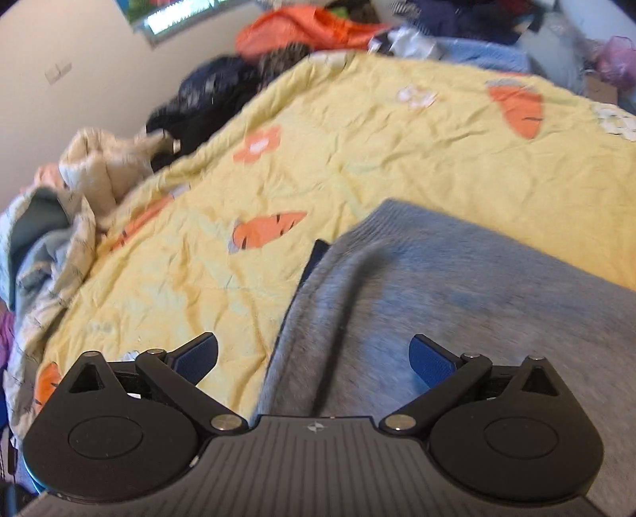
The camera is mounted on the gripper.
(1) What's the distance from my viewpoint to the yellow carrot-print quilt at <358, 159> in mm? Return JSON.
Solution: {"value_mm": 339}
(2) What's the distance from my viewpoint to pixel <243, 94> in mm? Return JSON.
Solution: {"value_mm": 578}
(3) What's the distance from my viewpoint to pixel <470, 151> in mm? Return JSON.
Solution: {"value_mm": 293}
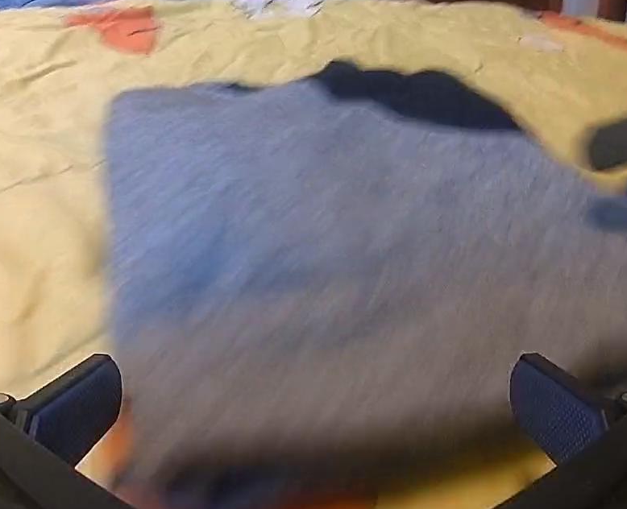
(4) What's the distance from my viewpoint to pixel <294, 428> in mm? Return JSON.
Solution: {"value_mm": 147}
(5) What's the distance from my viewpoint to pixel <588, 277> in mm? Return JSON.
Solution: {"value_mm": 192}
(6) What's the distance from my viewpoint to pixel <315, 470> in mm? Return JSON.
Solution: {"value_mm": 147}
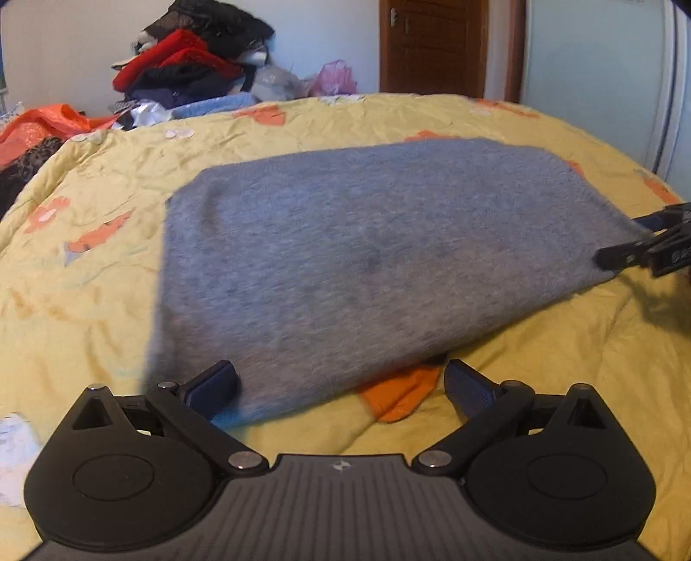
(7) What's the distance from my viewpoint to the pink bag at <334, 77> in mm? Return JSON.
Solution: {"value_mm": 1749}
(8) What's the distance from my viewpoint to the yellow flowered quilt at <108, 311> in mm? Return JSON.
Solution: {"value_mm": 178}
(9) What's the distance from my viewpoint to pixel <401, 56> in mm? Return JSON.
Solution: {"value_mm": 1952}
